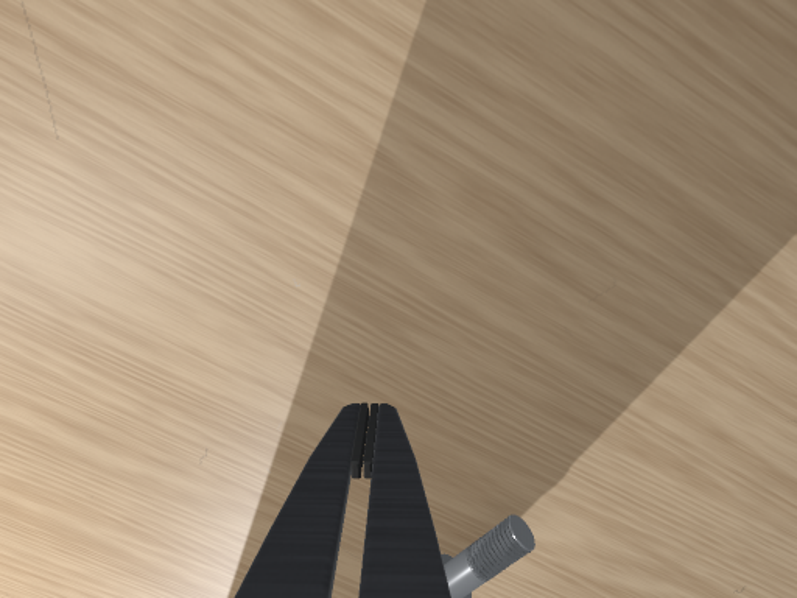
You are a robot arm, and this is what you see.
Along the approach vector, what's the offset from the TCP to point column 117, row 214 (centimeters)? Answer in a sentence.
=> The fingertips would draw even with point column 117, row 214 after a forward move of 2.0 centimeters.
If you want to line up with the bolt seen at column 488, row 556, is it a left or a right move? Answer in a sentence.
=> To reach the bolt seen at column 488, row 556, the hand has to go right.
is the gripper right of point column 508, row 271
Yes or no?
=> no
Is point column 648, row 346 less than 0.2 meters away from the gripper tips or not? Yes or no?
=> yes
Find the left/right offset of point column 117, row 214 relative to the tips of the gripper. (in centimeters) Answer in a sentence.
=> Measured left/right from the fingertips, point column 117, row 214 sits 7.1 centimeters to the left.
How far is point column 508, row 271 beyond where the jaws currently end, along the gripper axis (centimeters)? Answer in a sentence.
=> Moving straight along its axis, the tool tip reaches the level of point column 508, row 271 after 1.4 centimeters.
